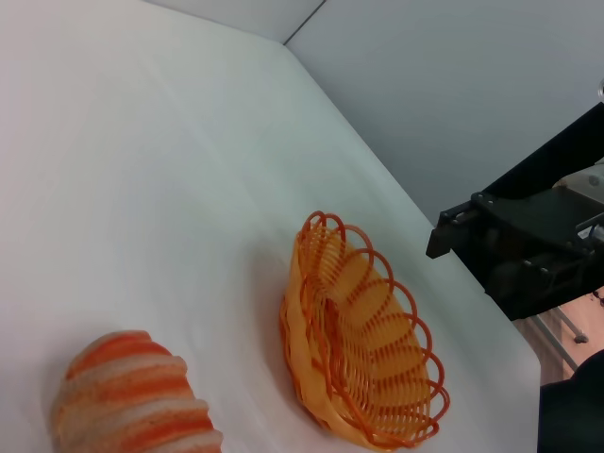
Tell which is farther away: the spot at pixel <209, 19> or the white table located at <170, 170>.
The spot at pixel <209, 19> is the farther one.
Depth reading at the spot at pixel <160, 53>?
The spot at pixel <160, 53> sits about 0.521 m away.
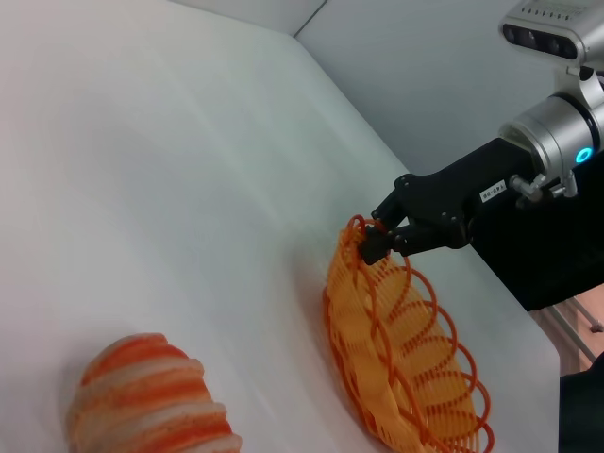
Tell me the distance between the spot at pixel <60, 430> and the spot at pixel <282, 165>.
I'd say 0.343 m.
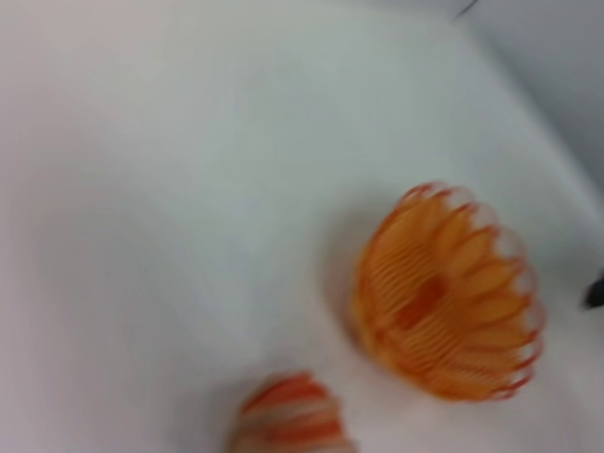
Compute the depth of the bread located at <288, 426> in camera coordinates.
0.248 m or so.
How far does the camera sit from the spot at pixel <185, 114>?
Roughly 0.353 m from the viewpoint.
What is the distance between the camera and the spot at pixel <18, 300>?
The spot at pixel <18, 300> sits about 0.240 m away.
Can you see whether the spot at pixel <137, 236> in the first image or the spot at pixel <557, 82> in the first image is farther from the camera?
The spot at pixel <557, 82> in the first image is further.
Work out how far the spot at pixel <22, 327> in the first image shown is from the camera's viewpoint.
Maybe 0.246 m.
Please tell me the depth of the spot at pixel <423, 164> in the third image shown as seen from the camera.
0.499 m, roughly.
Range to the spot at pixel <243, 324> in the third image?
Its depth is about 0.304 m.
